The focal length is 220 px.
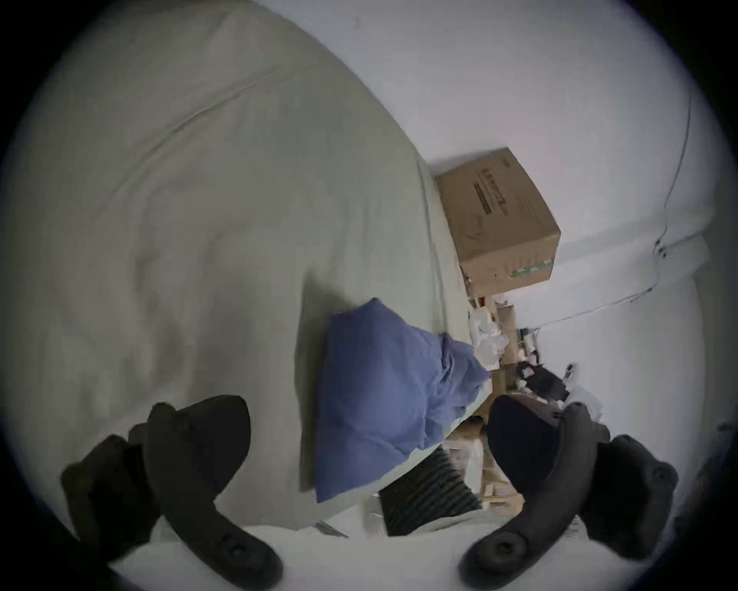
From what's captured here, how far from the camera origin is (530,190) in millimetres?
762

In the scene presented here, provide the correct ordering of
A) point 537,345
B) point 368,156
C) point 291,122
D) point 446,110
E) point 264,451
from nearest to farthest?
point 264,451 → point 291,122 → point 368,156 → point 446,110 → point 537,345

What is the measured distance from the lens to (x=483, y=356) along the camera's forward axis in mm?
854

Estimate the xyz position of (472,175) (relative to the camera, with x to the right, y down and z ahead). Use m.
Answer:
(0.555, -0.655, 0.980)

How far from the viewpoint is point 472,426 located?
1092mm

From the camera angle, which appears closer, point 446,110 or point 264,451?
point 264,451

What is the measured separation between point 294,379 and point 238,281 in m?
0.08

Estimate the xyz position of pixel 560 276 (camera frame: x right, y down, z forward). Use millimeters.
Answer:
(2310, -248, 1978)

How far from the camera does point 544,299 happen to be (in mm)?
2368

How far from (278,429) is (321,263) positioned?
0.464 feet

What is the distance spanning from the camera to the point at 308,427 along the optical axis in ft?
0.46

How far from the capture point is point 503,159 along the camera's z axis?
34.66 inches

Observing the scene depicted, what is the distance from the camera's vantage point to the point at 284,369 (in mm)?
139

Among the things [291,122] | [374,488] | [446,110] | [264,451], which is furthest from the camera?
[446,110]

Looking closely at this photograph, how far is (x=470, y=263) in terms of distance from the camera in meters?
0.90

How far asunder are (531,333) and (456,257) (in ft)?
7.75

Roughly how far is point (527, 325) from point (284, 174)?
3.26 metres

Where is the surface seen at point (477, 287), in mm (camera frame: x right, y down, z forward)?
(606, -52, 1124)

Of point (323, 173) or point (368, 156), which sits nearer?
point (323, 173)

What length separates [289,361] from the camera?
144 mm

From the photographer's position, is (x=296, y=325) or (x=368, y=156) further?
(x=368, y=156)

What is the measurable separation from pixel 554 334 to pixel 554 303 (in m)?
0.46

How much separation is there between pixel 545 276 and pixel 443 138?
93.9 cm
